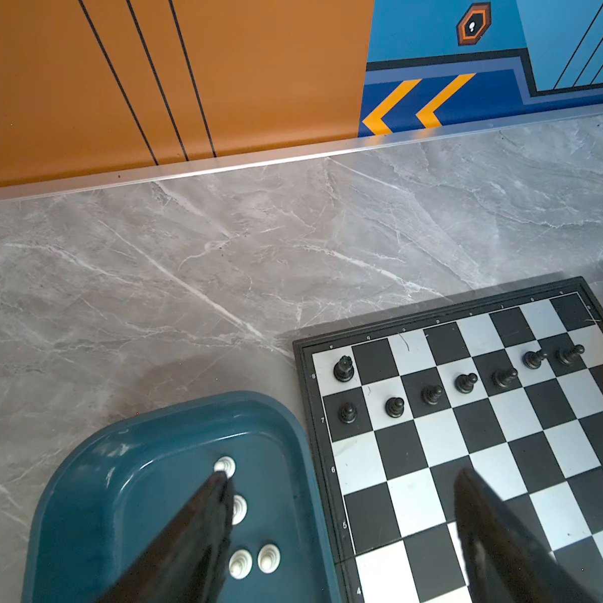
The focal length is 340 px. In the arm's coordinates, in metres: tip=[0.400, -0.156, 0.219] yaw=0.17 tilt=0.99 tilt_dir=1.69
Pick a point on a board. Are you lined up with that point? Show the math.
Board: at (576, 446)
Where the gripper would land if lowered straight down: (322, 498)
Gap right in the picture ≈ 0.215 m
Gap up in the picture ≈ 0.035 m
Picture right, in the arm's axes = (cos(yaw), sin(yaw)) = (cos(0.17), sin(0.17)) = (0.986, 0.169)
Picture up, in the arm's axes = (-sin(yaw), cos(yaw)) = (-0.169, 0.986)
Move = gap right × picture right + gap up × picture up = 0.215 × (0.986, 0.169) + 0.035 × (-0.169, 0.986) = (0.206, 0.071) m
New position = tip + move = (0.400, -0.156) + (0.206, 0.071) = (0.606, -0.085) m
Distance to move = √(0.206² + 0.071²) = 0.218 m
Lined up (within 0.02 m)? 0.218 ≥ 0.02, so no
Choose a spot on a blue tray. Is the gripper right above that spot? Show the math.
Blue tray: at (120, 486)
Where the gripper would land if lowered straight down: (322, 498)
Gap right in the picture ≈ -0.151 m
Gap up in the picture ≈ 0.009 m
Picture right, in the arm's axes = (cos(yaw), sin(yaw)) = (cos(0.17), sin(0.17)) = (0.986, 0.169)
Picture up, in the arm's axes = (-sin(yaw), cos(yaw)) = (-0.169, 0.986)
Move = gap right × picture right + gap up × picture up = -0.151 × (0.986, 0.169) + 0.009 × (-0.169, 0.986) = (-0.150, -0.017) m
New position = tip + move = (0.400, -0.156) + (-0.150, -0.017) = (0.250, -0.173) m
Distance to move = √((-0.150)² + (-0.017)²) = 0.151 m
Lined up (within 0.02 m)? 0.151 ≥ 0.02, so no
